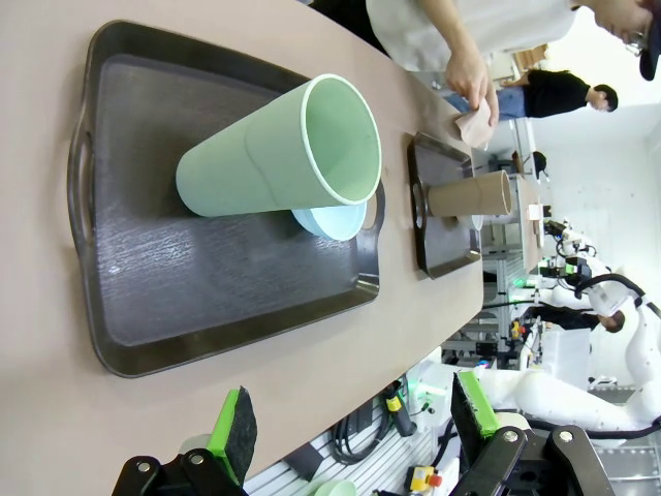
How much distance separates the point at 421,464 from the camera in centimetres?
104.6

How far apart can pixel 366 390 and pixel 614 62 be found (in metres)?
5.184

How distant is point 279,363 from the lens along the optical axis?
40.3 centimetres

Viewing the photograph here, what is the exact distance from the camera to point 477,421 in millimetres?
99

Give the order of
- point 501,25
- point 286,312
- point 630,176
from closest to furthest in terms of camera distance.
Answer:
point 286,312 < point 501,25 < point 630,176

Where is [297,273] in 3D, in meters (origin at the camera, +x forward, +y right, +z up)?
(0.427, -0.037, -0.023)

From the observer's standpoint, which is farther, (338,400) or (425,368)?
(425,368)

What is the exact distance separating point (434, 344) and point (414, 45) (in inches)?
25.68

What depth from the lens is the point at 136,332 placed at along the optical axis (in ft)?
0.889

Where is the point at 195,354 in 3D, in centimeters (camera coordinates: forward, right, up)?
(29.2, -11.2, -8.4)

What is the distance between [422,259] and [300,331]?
1.092 ft

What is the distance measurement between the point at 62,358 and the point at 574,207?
5.603 metres

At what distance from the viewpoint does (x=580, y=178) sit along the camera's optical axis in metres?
4.315

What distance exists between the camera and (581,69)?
142.18 inches

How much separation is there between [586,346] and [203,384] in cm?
263.6

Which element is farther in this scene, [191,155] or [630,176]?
[630,176]

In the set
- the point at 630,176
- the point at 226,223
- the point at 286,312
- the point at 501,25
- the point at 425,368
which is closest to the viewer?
the point at 226,223

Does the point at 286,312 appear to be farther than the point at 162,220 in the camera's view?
Yes

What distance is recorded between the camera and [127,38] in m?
0.250

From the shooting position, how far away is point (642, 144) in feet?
11.842

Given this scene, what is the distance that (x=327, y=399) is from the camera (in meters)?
0.467

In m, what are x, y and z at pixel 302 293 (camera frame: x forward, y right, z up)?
(0.432, -0.032, -0.047)

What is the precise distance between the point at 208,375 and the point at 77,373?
0.126m
